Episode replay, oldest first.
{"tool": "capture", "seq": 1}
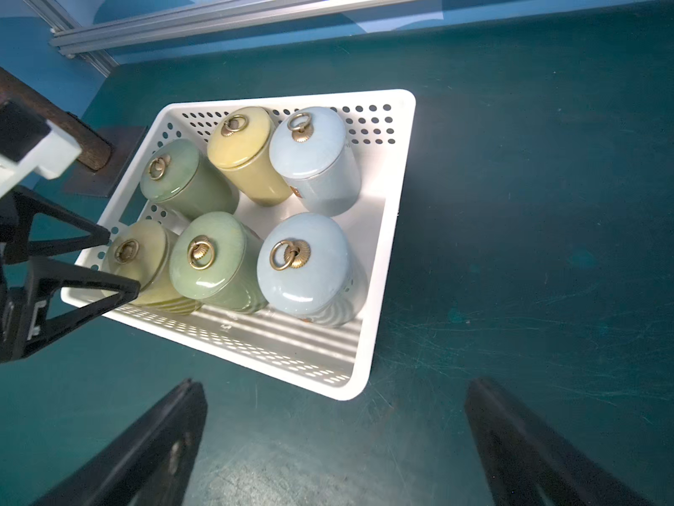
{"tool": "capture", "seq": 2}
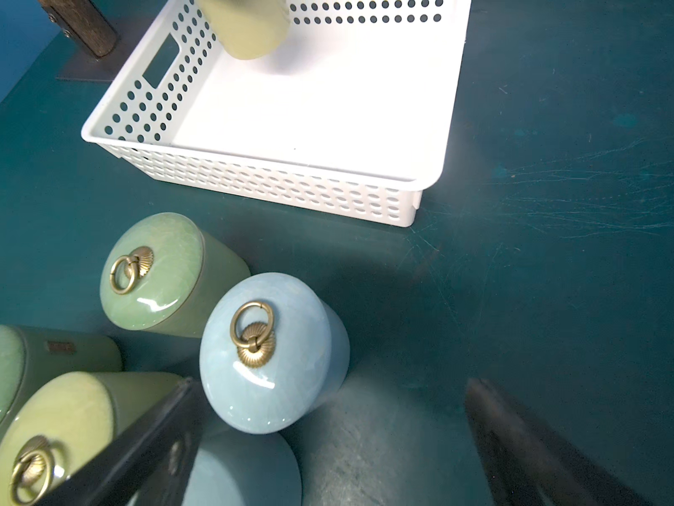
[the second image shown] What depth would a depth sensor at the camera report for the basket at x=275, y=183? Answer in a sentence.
The camera depth at the basket at x=275, y=183 is 25.2 centimetres.
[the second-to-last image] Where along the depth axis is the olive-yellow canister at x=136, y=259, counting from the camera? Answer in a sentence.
The olive-yellow canister at x=136, y=259 is at a depth of 27.4 centimetres.
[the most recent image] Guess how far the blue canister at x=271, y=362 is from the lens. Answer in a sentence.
Measured from the camera, the blue canister at x=271, y=362 is 15.8 centimetres away.
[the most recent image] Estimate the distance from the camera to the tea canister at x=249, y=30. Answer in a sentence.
Looking through the camera, the tea canister at x=249, y=30 is about 26.0 centimetres away.
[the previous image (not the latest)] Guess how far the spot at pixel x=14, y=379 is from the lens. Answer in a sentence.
The camera sees the spot at pixel x=14, y=379 at a depth of 37.7 centimetres.
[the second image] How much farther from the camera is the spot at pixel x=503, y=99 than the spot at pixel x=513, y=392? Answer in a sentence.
The additional distance from the camera to the spot at pixel x=503, y=99, beyond the spot at pixel x=513, y=392, is 8.2 centimetres.
